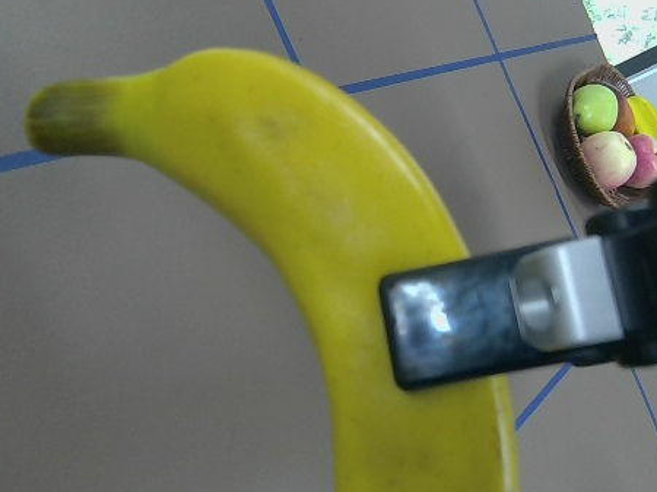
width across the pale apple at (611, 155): 7 centimeters.
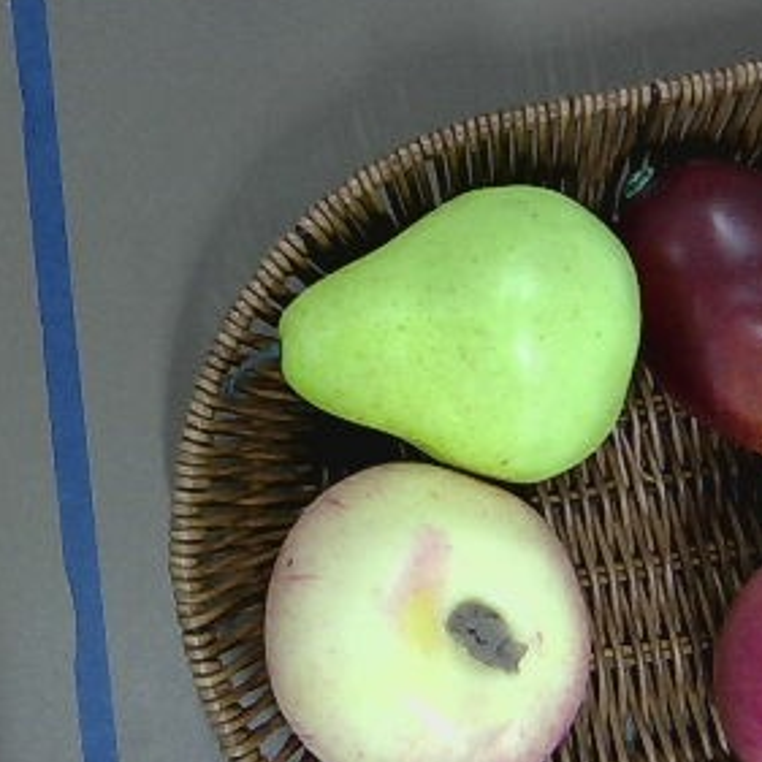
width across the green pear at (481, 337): 7 centimeters.
